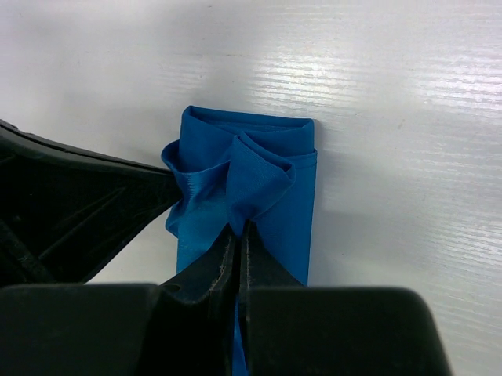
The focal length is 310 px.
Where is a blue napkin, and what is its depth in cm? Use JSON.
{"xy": [243, 168], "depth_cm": 12.2}
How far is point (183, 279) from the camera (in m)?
0.082
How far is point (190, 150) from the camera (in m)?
0.166
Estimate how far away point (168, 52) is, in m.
0.184
